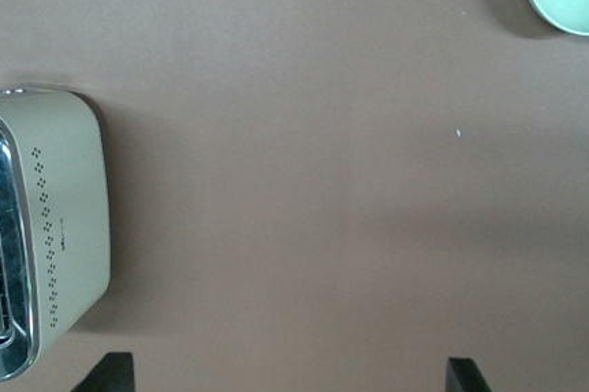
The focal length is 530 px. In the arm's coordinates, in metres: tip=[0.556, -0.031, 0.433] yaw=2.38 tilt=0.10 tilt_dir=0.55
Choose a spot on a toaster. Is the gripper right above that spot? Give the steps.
Toaster: pixel (0, 236)
Going straight down, the gripper lands at: (324, 171)
Gap right in the picture ≈ -0.263 m
Gap up in the picture ≈ -0.023 m
Picture right, in the arm's axes = (cos(yaw), sin(yaw)) = (cos(2.38), sin(2.38)) = (-0.724, 0.690)
Picture up, in the arm's axes = (-sin(yaw), cos(yaw)) = (-0.690, -0.724)
Move = gap right × picture right + gap up × picture up = -0.263 × (-0.724, 0.690) + (-0.023) × (-0.690, -0.724) = (0.206, -0.165) m
Goal = tip + move = (0.556, -0.031) + (0.206, -0.165) = (0.762, -0.196) m
Distance to move = √(0.206² + (-0.165)²) = 0.264 m
Lined up (within 0.02 m)? 0.264 ≥ 0.02, so no
